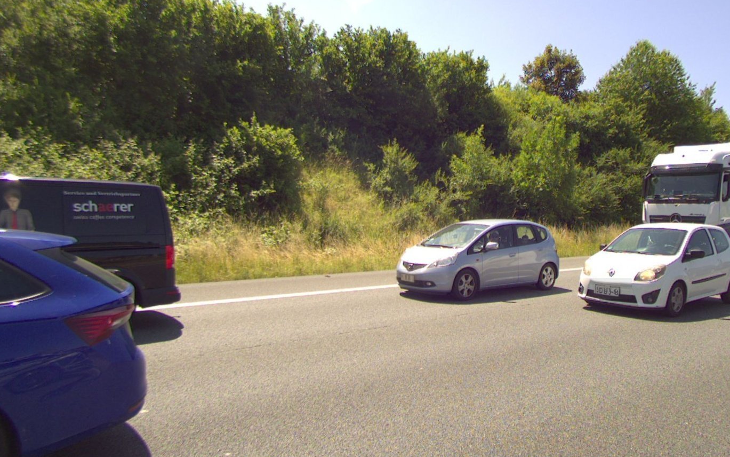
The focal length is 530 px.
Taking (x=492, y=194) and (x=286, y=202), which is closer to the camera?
(x=286, y=202)

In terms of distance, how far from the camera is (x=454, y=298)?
32.1 ft

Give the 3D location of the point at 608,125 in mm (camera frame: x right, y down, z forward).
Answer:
(16721, -6806, 34873)

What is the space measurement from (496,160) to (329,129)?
8694mm

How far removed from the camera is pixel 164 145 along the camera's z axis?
1920 centimetres

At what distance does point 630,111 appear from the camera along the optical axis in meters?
35.5

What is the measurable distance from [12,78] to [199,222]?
8.98 meters

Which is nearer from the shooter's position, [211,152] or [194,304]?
[194,304]

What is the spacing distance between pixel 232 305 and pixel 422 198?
14216 mm

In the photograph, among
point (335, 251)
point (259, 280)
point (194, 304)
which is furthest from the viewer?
point (335, 251)

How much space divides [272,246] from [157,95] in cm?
903

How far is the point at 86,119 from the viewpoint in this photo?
1906 cm

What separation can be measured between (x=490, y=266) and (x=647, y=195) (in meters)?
9.80

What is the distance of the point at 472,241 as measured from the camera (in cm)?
1001

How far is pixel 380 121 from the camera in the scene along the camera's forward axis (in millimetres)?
28574

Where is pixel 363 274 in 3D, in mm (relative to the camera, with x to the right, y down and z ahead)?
(-16, 1152, 13902)

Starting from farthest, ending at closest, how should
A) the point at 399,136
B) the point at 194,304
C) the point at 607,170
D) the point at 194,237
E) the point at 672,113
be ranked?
the point at 672,113 → the point at 607,170 → the point at 399,136 → the point at 194,237 → the point at 194,304

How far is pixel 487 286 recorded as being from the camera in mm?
10100

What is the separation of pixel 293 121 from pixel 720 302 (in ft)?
67.8

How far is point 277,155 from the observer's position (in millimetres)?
20427

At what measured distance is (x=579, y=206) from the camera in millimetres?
27413

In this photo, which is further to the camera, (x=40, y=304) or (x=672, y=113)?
(x=672, y=113)

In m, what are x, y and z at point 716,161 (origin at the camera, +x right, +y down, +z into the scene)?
(10.58, -1.94, 14.97)
